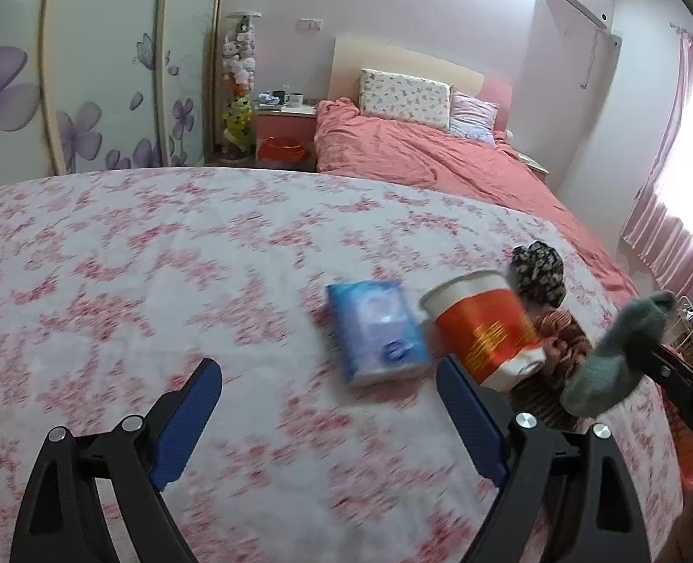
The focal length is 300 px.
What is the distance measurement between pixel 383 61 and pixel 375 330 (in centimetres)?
224.1

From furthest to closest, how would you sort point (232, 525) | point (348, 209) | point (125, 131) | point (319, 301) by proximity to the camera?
point (125, 131), point (348, 209), point (319, 301), point (232, 525)

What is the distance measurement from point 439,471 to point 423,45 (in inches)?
98.57

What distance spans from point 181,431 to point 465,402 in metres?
0.089

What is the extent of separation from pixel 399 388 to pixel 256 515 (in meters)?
0.114

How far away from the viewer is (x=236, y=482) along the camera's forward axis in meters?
0.121

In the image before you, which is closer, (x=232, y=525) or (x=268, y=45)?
(x=232, y=525)

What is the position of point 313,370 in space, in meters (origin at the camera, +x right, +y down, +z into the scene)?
(-0.020, 0.055, 0.180)

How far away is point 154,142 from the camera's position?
3.978 feet

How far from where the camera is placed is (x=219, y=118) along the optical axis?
1.910 metres

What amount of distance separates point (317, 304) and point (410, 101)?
206.5 cm

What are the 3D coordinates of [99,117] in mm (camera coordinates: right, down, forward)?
(-929, -631, 714)

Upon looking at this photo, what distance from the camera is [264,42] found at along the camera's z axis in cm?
160.9

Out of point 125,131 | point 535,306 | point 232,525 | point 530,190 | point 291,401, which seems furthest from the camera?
point 530,190

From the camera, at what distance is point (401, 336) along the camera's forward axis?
186 mm

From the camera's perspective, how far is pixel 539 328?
0.702ft

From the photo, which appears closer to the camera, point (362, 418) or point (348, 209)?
point (362, 418)

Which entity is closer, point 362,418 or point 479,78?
point 362,418

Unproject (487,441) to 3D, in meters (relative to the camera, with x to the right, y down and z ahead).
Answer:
(0.040, 0.045, 0.069)

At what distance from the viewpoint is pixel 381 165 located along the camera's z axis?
1138mm

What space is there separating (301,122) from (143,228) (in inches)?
71.73

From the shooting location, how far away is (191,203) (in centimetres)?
28.9

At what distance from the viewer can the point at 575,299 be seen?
295 mm
